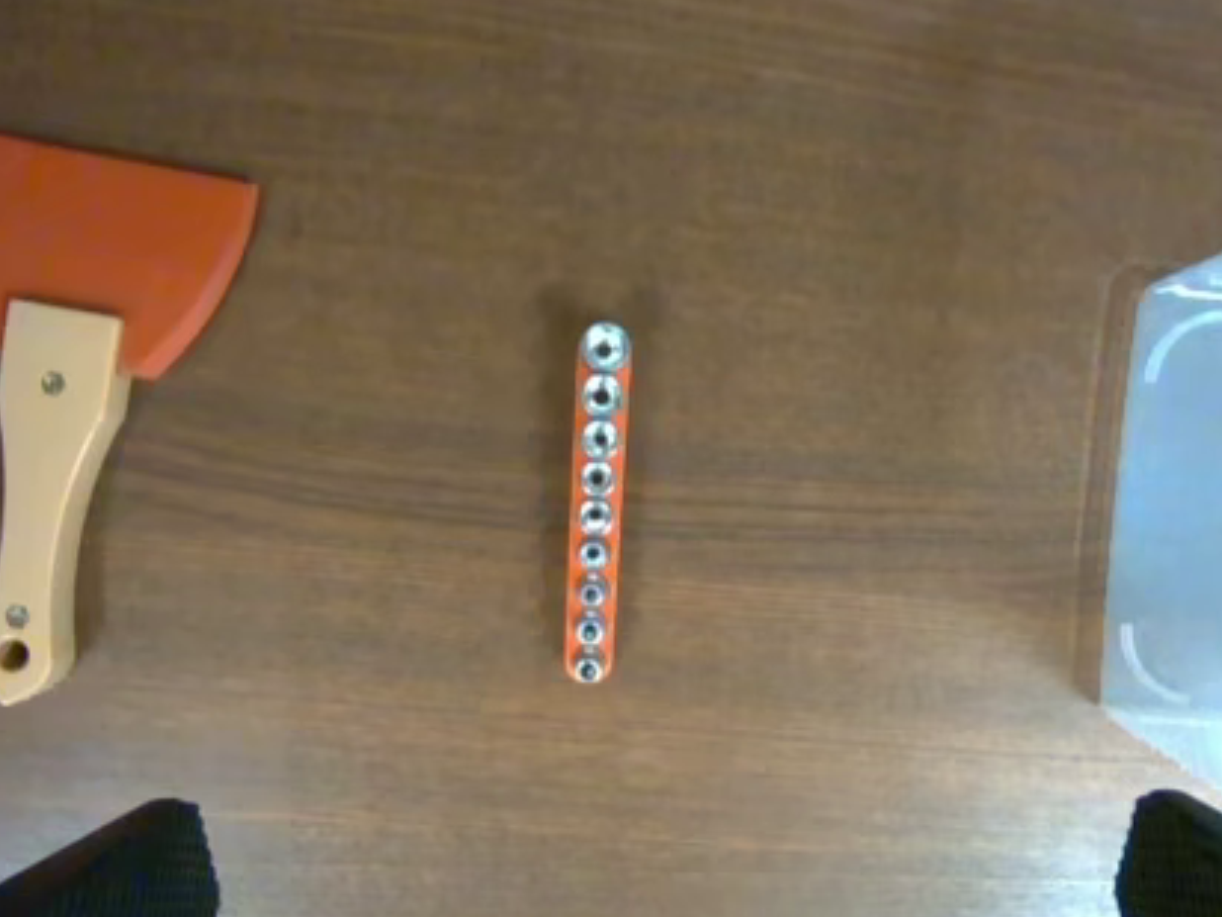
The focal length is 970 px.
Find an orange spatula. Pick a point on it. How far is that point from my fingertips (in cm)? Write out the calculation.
Where the fingertips would meet: pixel (662, 848), depth ~ 9.5 cm
Orange spatula: pixel (99, 238), depth ~ 31.2 cm
Forward = object depth - fingertip depth = 31.2 - 9.5 = 21.7 cm
Right of the fingertips ~ -18.6 cm
Down from the fingertips ~ -12.1 cm
Total distance = sqrt(forward**2 + right**2 + down**2) = sqrt(21.7**2 + (-18.6)**2 + (-12.1)**2) = 31.0 cm
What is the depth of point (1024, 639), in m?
0.355
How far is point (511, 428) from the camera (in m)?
0.335
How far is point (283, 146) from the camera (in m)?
0.325
